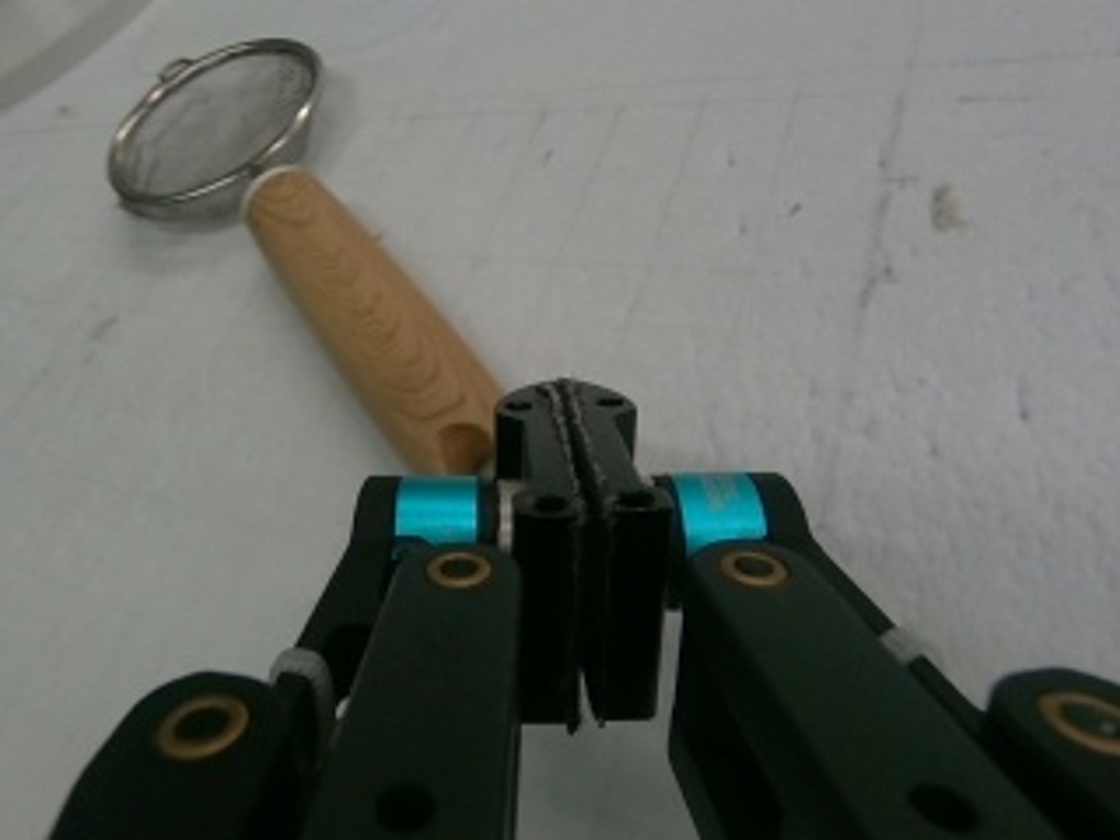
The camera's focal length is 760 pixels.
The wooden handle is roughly 2.1 centimeters across.
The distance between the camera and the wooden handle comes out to 13.5 centimeters.
